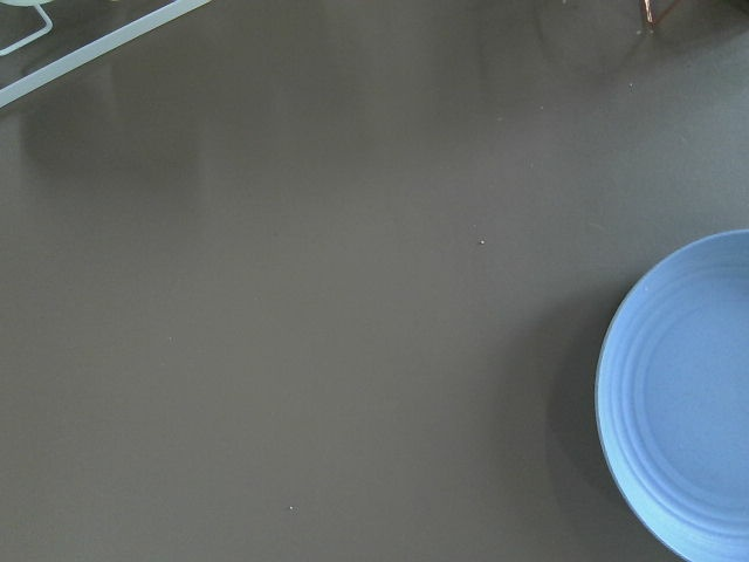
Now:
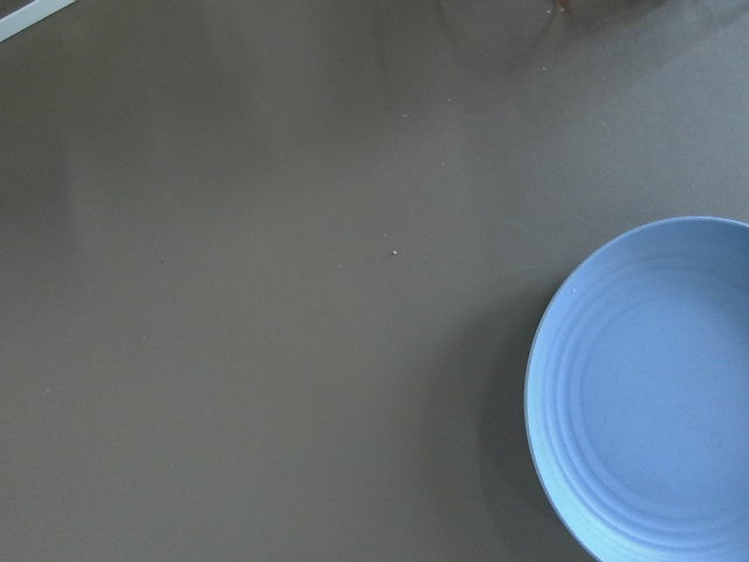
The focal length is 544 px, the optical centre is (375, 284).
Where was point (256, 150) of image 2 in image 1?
[365, 142]
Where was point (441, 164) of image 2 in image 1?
[530, 166]
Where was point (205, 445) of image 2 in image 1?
[303, 400]
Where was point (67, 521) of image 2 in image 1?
[179, 455]
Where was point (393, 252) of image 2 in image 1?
[481, 242]
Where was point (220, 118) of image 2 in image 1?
[335, 112]
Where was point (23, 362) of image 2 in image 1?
[151, 313]
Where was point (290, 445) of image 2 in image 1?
[377, 407]
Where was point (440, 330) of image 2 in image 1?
[519, 316]
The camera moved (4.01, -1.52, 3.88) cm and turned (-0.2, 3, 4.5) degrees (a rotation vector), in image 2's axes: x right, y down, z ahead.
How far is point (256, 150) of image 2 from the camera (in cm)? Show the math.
Same point in image 1: (365, 142)
Lens distortion: small
Without the rotation = (365, 142) rotated by (0.2, -3, -4.5) degrees = (325, 142)
Shift in x = 325 - 256 = 69 px
Pixels from centre = 325 - 375 = -50 px
Depth = (focal length * move right - pixels from centre * move ahead) / shift = (544 * 4.01 - (-50) * 3.88) / 69 = (2181.44 - (-194)) / 69 = 2375.44 / 69 = 34.4 cm
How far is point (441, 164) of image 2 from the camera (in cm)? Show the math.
Same point in image 1: (530, 166)
Lens distortion: small
Without the rotation = (530, 166) rotated by (0.2, -3, -4.5) degrees = (490, 155)
Shift in x = 490 - 441 = 49 px
Pixels from centre = 490 - 375 = 115 px
Depth = (focal length * move right - pixels from centre * move ahead) / shift = (544 * 4.01 - 115 * 3.88) / 49 = (2181.44 - 446.2) / 49 = 1735.24 / 49 = 35.4 cm
